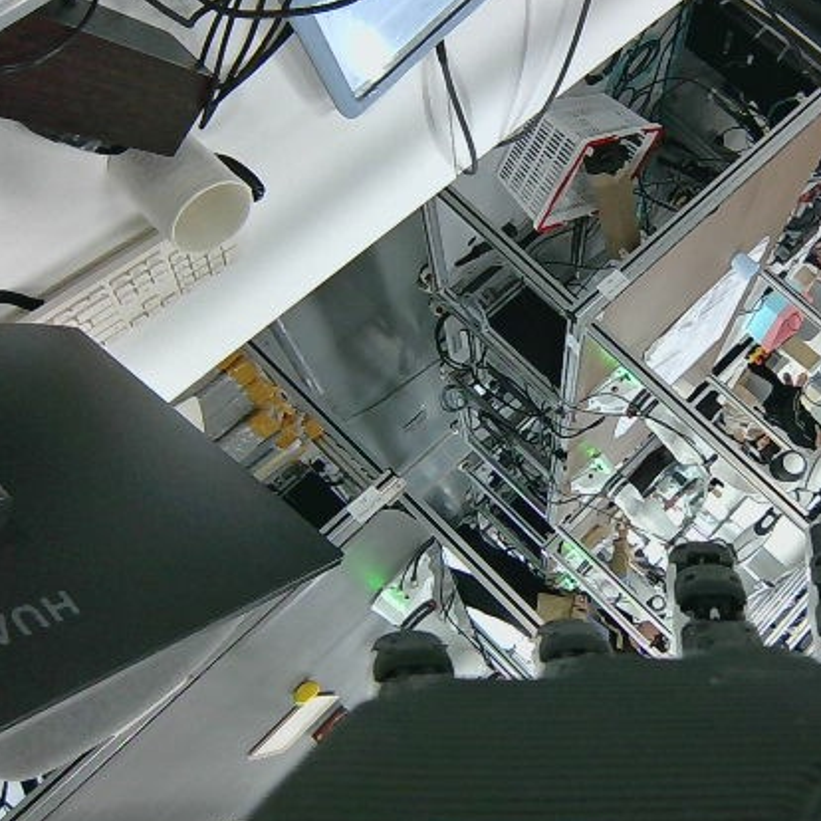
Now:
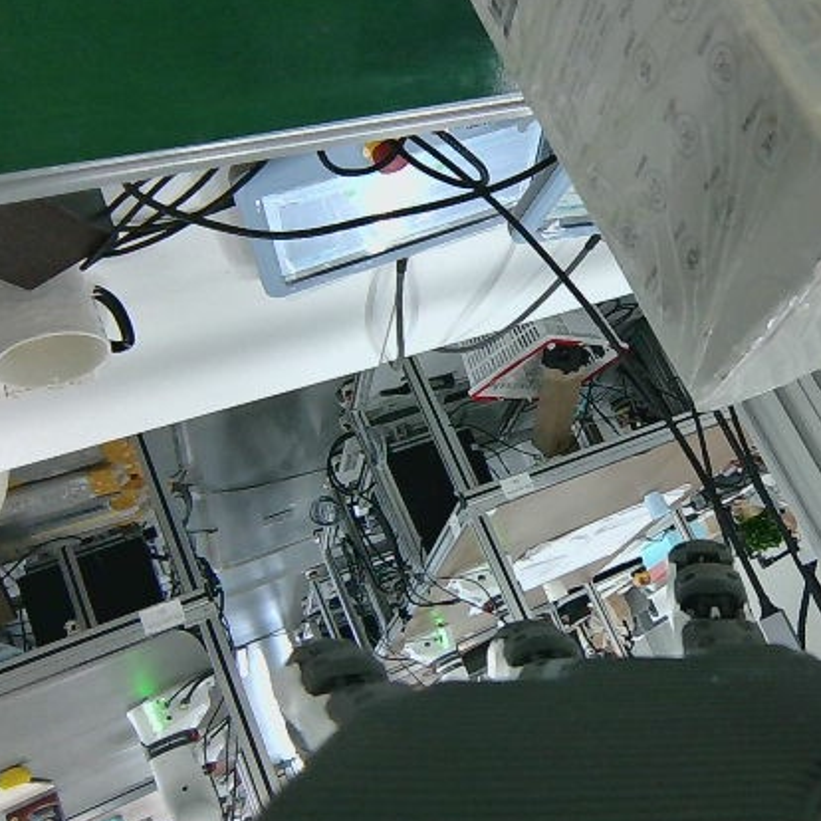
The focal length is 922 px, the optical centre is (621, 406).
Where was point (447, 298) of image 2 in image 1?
[490, 80]
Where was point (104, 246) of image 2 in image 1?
[212, 93]
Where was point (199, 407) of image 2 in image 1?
[334, 261]
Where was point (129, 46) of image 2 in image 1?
out of view
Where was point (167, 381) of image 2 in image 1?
[296, 242]
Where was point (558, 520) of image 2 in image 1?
[661, 311]
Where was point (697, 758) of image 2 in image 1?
on the gripper
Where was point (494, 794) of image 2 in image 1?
on the gripper
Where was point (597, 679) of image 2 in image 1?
on the gripper
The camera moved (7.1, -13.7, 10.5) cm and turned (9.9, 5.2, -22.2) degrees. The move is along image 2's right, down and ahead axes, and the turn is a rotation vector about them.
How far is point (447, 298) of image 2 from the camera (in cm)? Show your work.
Same point in image 1: (490, 80)
Lens distortion: small
With the camera's turn undone = (490, 80) rotated by (-9.9, -5.2, 22.2) degrees = (513, 205)
Shift in y = 205 - 298 = -93 px
Pixels from centre = 205 - 406 = -201 px
Depth = (focal length * move down - pixels from centre * move ahead) / shift = (922 * (-13.7) - (-201) * 10.5) / (-93) = (-12631.4 - (-2110.5)) / (-93) = -10520.9 / (-93) = 113.1 cm
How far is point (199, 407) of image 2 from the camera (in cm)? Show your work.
Same point in image 1: (334, 261)
Lens distortion: small
With the camera's turn undone = (334, 261) rotated by (-9.9, -5.2, 22.2) degrees = (296, 302)
Shift in y = 302 - 407 = -105 px
Pixels from centre = 302 - 406 = -104 px
Depth = (focal length * move down - pixels from centre * move ahead) / shift = (922 * (-13.7) - (-104) * 10.5) / (-105) = (-12631.4 - (-1092)) / (-105) = -11539.4 / (-105) = 109.9 cm
